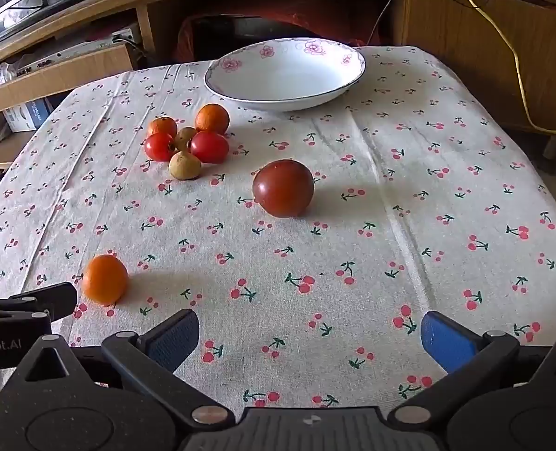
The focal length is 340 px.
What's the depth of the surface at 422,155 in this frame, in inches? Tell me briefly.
Close to 11.1 inches.

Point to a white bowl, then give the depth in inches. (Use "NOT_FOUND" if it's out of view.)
285,73, 15.9 inches

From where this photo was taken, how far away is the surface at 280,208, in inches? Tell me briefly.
Around 9.3 inches.

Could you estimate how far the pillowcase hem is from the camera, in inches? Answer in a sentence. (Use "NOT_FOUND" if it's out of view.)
NOT_FOUND

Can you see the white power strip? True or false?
False

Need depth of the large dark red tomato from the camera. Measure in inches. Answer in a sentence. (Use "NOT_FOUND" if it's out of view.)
The large dark red tomato sits about 9.0 inches away.

